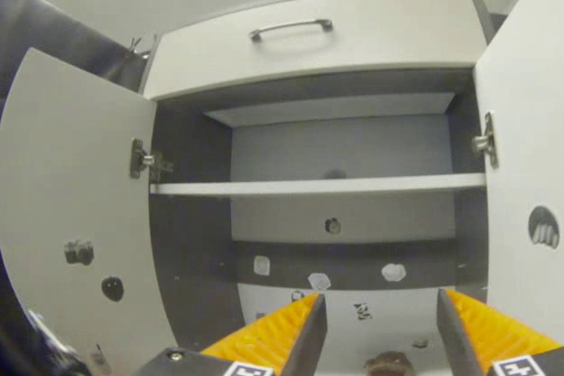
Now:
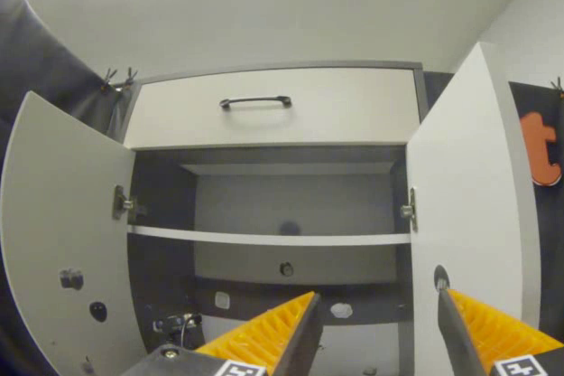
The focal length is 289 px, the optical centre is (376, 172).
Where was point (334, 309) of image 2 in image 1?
[385, 271]
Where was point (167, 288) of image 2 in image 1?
[198, 255]
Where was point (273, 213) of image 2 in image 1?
[318, 161]
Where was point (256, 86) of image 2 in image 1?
[290, 16]
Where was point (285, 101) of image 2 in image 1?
[325, 25]
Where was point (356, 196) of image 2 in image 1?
[411, 142]
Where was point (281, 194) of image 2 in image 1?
[325, 143]
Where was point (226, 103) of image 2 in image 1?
[255, 34]
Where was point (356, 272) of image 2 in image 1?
[412, 228]
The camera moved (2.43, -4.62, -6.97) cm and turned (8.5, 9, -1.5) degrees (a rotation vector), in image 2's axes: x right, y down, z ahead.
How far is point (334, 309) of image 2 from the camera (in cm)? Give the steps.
Same point in image 1: (385, 271)
Lens distortion: too large to triangulate
Estimated depth ~ 60.6 cm
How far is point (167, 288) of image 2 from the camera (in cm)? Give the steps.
Same point in image 1: (198, 255)
Lens distortion: too large to triangulate
Estimated depth ~ 44.2 cm
